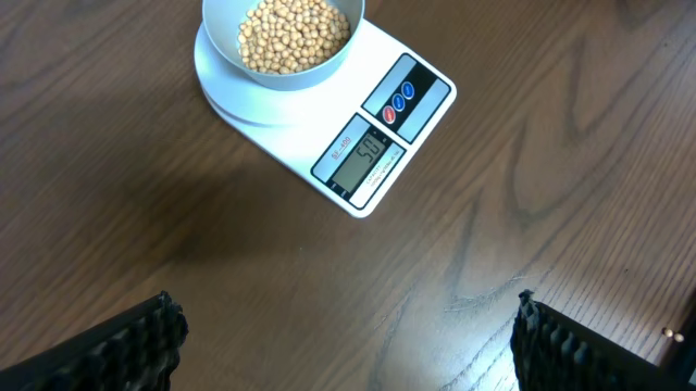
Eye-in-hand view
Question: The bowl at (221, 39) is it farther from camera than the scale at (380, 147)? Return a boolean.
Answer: False

